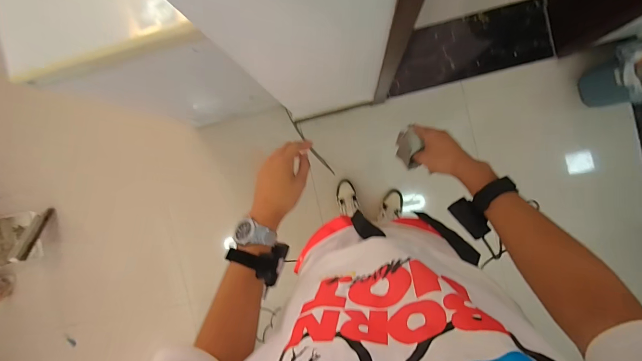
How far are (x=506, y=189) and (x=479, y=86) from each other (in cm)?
140.1

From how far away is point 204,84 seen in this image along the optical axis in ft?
5.742

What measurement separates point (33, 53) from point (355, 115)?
125.8 centimetres

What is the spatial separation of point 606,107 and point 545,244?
1776mm

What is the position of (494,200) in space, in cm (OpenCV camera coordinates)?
(26.3, 3.1, 46.2)

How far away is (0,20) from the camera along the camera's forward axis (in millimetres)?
757

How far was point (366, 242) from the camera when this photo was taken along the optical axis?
484 millimetres

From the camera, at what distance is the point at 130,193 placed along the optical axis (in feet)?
6.806

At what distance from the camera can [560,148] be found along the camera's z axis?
68.17 inches

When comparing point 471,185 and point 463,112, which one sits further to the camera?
point 463,112

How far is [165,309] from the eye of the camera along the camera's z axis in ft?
6.871

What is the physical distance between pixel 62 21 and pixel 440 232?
1.211 metres

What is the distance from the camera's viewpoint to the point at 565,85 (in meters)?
1.624

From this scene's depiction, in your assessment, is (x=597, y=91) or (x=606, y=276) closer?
(x=606, y=276)

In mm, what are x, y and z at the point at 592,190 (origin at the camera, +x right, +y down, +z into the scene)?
(1554, 59, 1747)

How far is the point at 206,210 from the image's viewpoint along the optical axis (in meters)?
2.041

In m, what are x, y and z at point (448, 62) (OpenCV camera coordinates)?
(0.669, -0.619, 1.599)

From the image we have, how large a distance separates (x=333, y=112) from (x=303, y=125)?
0.171m

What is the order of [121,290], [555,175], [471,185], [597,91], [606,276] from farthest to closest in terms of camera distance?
[121,290], [555,175], [597,91], [471,185], [606,276]

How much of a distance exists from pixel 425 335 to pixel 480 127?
172.5 centimetres

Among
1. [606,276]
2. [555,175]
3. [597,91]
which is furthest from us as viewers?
[555,175]

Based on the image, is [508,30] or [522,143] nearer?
[508,30]

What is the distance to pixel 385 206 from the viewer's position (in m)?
1.578
